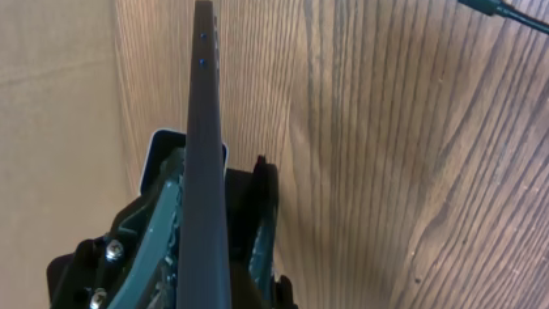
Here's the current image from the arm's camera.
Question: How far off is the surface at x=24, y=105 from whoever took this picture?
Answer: 40.7 cm

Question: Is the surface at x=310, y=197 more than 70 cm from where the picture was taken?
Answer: no

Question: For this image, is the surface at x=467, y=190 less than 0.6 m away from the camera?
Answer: yes

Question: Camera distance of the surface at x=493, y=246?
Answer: 30.3 cm

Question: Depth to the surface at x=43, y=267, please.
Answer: 50.3 cm

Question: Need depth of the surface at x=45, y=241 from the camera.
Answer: 49.1 cm

